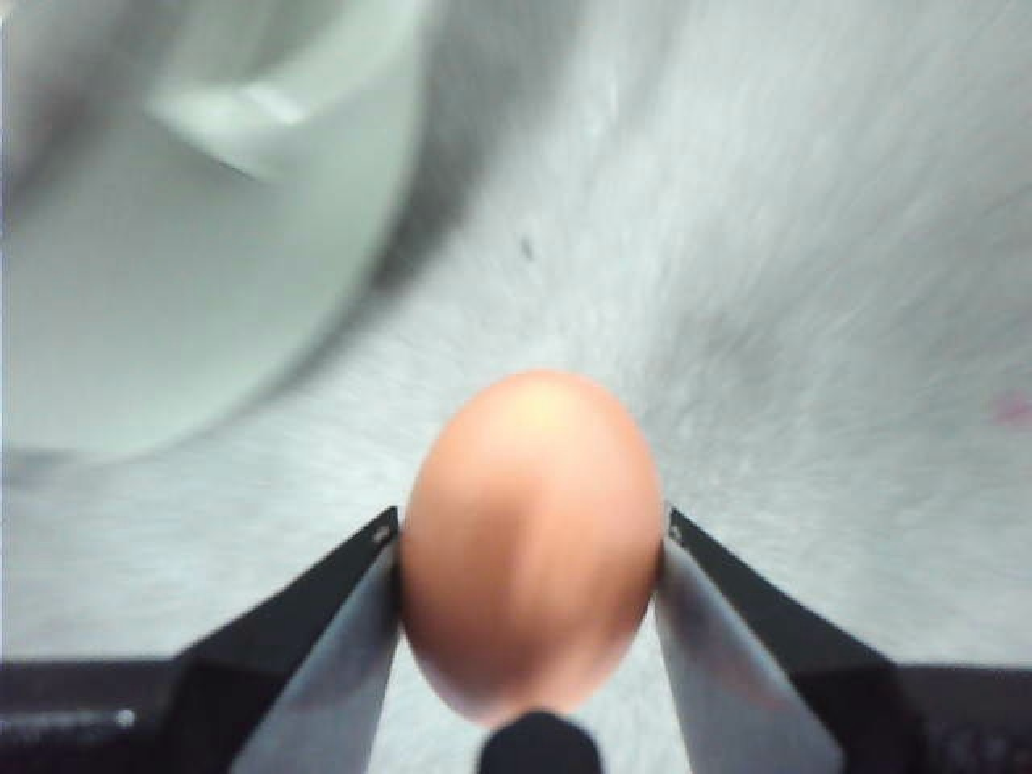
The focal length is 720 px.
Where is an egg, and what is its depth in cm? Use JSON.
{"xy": [528, 549], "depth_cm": 9.9}
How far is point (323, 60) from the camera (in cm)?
12.4
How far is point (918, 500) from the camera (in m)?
0.224
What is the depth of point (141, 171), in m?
0.130
